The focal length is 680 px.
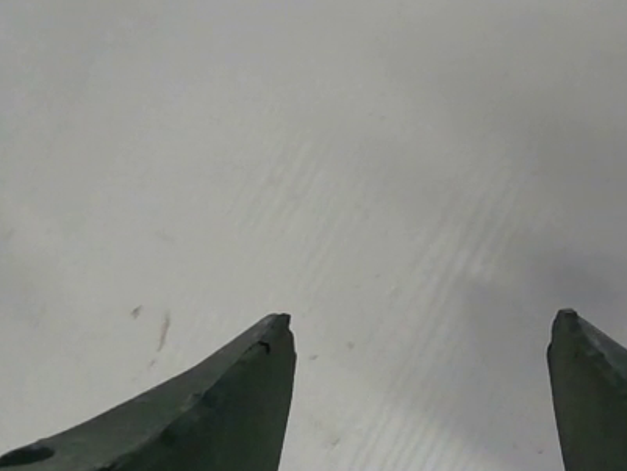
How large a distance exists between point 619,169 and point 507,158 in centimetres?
4.3

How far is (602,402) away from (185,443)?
0.061 meters

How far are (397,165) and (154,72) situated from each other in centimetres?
12.2

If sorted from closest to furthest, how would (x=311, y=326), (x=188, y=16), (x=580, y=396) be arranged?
(x=580, y=396), (x=311, y=326), (x=188, y=16)

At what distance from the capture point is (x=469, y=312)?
10.15 inches

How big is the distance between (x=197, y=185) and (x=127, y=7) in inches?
3.55

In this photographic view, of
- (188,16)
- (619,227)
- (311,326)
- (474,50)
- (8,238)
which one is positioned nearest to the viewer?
(619,227)

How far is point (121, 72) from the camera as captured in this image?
1.063ft

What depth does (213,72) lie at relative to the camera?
12.04 inches

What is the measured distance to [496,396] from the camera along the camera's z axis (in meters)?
0.252

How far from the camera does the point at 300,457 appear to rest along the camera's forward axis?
283mm

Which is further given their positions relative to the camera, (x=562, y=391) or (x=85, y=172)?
(x=85, y=172)

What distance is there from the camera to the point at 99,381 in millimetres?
322

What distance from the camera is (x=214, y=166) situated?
304mm

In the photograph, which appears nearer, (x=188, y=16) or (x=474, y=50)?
(x=474, y=50)

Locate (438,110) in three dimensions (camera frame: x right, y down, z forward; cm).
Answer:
(5.0, -5.0, 26.6)

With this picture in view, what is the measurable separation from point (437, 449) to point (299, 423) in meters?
0.059

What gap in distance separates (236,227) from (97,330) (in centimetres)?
8.3

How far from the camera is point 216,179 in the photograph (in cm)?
30.3

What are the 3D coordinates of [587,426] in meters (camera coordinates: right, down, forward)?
(0.046, 0.032, 0.106)

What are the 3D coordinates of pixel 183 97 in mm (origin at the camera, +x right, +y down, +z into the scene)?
(-55, -60, 311)

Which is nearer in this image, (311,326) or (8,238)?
(311,326)

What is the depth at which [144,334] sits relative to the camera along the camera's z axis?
0.314m
